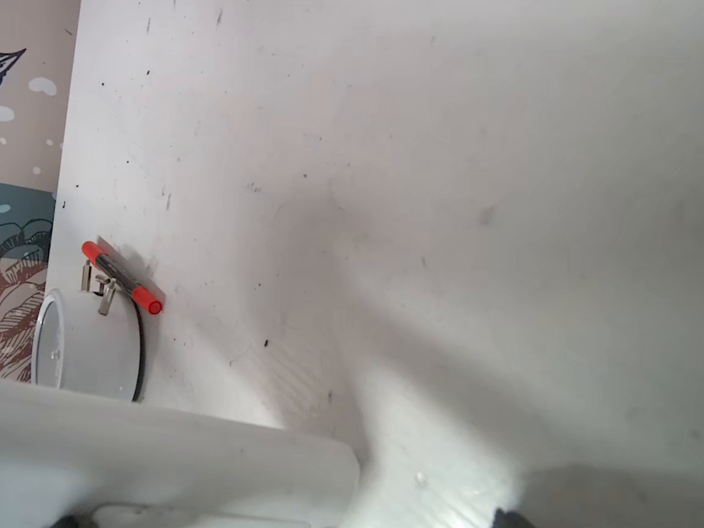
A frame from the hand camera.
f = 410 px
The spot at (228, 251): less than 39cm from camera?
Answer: Yes
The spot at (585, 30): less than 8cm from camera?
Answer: No
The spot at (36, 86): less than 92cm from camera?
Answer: Yes
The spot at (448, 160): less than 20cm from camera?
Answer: Yes
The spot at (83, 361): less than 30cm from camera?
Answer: Yes
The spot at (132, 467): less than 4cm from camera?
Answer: No
